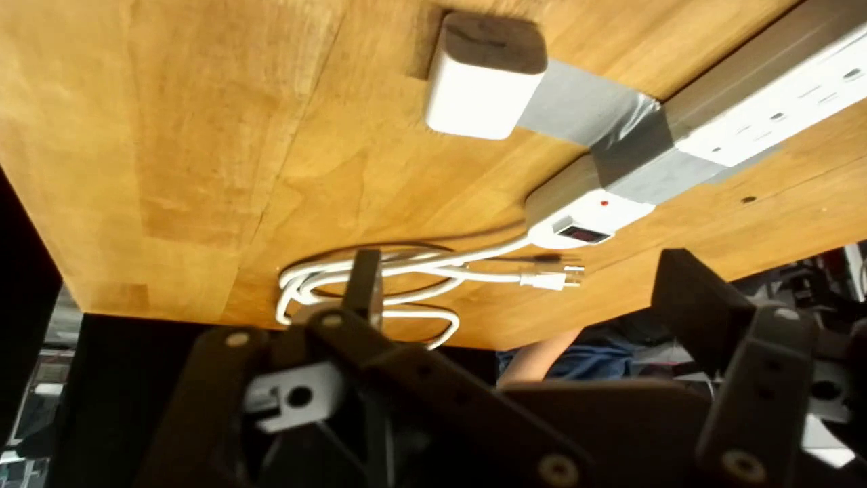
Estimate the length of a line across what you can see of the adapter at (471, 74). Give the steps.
Real span ≈ 4.2 cm
Opposite edges: (430, 69), (539, 83)
Span in the image = sqrt((539 - 430)^2 + (83 - 69)^2) = 110 px
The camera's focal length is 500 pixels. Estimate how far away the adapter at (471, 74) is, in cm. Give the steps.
Distance from the camera = focal length * real span / span in the image = 500 * 4.2 / 110 = 19.1 cm
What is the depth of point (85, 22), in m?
0.192
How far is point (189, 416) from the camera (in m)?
0.084
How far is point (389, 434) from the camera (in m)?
0.099
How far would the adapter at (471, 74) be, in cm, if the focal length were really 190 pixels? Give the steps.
Distance from the camera = focal length * real span / span in the image = 190 * 4.2 / 110 = 7.3 cm
